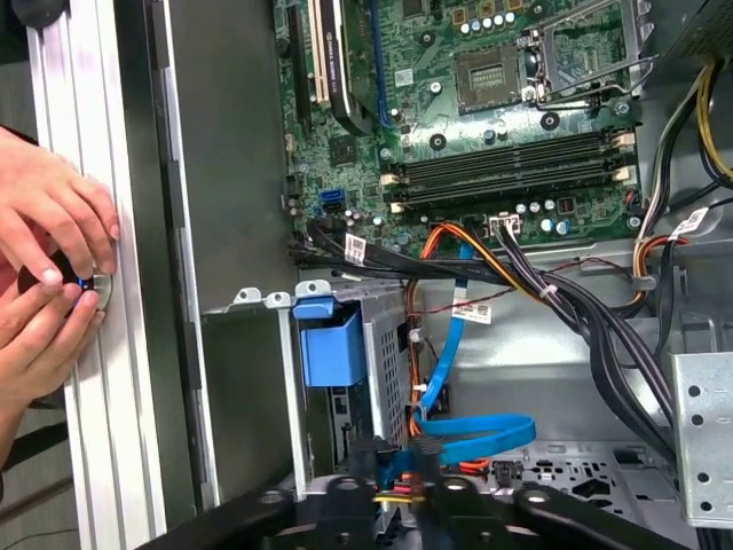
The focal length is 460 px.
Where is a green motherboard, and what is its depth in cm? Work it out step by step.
Location: (454, 94)
Edge pixels: (285, 127), (633, 127)
Apparent size = 633 - 285 = 348 px
Physical size: about 24.7 cm
Distance from the camera = focal length * physical size / apparent size = 460 * 24.7 / 348 = 32.6 cm
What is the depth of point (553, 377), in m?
0.323
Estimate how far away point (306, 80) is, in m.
0.350
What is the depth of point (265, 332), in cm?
31.6
